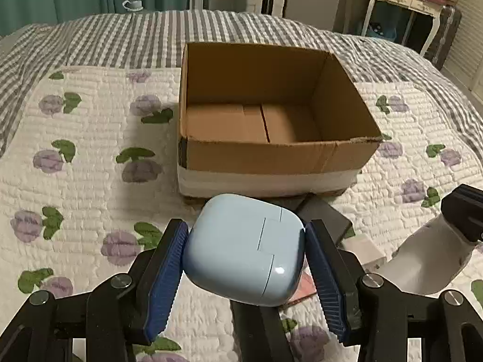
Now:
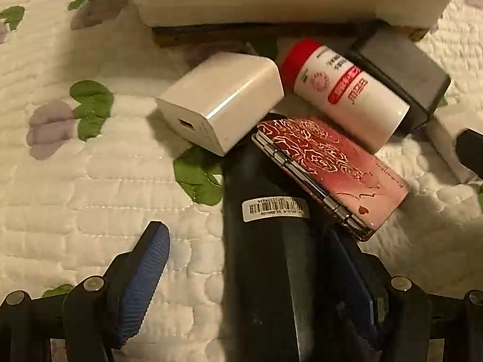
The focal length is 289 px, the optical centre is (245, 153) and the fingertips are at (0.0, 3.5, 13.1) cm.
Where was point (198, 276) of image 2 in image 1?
[221, 323]
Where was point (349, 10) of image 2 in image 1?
[295, 190]
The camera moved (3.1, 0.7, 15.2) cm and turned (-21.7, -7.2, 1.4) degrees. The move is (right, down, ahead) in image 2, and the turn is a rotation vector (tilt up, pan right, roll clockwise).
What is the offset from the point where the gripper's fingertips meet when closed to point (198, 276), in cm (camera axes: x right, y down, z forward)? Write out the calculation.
In image 1: (221, 323)
Lens distortion: too large to triangulate
Estimated depth: about 11.1 cm
Right of the camera: about -1.9 cm
Down from the camera: about 5.1 cm
Offset = (right, down, depth) - fingertips = (-1.9, 5.1, 11.1) - (0.0, 3.5, 13.1) = (-1.9, 1.6, -2.0) cm
Is that point where the fingertips would close? maybe
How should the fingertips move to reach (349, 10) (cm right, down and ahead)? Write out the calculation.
In image 1: (295, 190)
Lens distortion: too large to triangulate
Estimated depth: about 15.4 cm
Right of the camera: about 6.4 cm
Down from the camera: about -8.8 cm
Offset = (right, down, depth) - fingertips = (6.4, -8.8, 15.4) - (0.0, 3.5, 13.1) = (6.4, -12.3, 2.3) cm
Is that point where the fingertips would close? no
